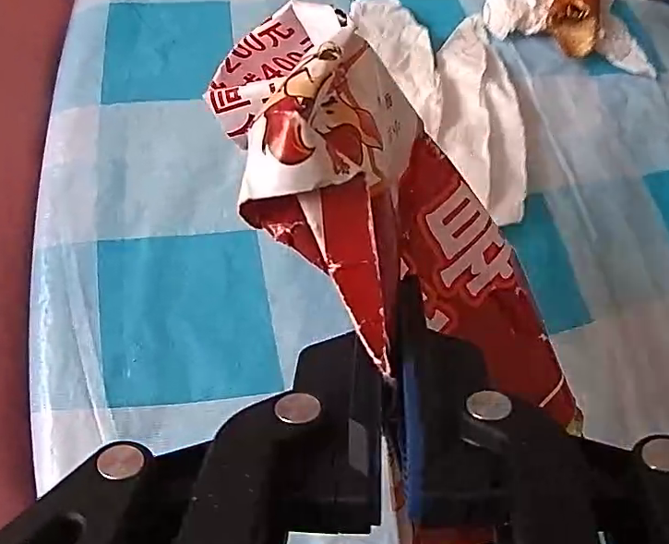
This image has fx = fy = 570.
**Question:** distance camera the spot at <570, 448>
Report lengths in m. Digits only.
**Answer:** 0.072

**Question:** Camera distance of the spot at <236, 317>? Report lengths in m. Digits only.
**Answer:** 0.182

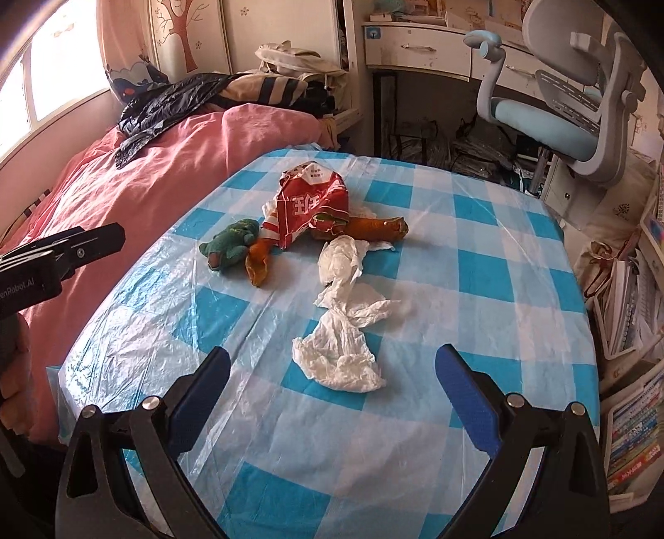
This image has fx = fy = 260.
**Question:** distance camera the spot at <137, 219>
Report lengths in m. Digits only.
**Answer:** 0.285

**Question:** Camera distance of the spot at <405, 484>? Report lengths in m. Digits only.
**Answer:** 0.105

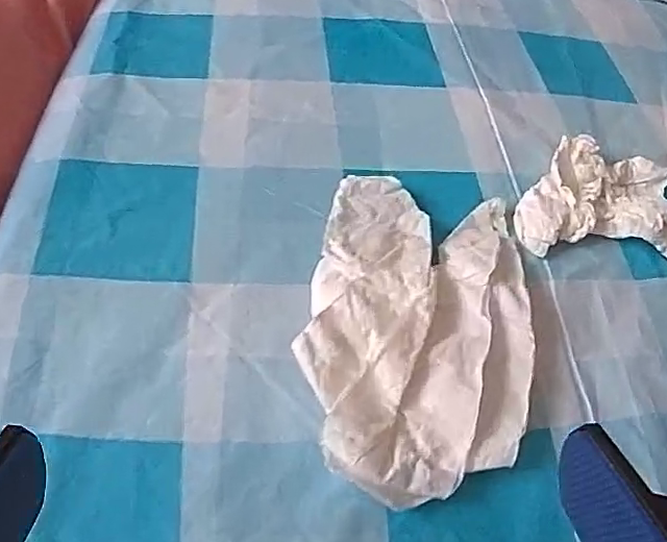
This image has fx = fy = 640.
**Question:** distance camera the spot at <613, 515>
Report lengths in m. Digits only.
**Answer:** 0.093

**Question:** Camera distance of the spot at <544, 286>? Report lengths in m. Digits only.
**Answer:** 0.227

